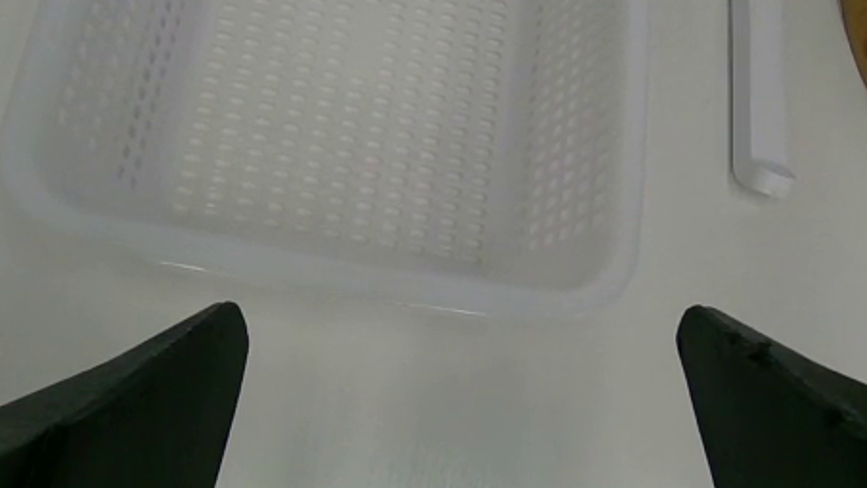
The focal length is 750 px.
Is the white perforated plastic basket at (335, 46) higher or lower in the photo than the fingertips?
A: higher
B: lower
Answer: A
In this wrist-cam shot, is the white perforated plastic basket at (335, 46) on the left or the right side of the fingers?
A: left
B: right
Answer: A
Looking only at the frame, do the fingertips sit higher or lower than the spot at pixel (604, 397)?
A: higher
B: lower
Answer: A
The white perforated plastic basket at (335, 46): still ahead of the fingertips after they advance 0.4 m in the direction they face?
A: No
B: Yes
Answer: A
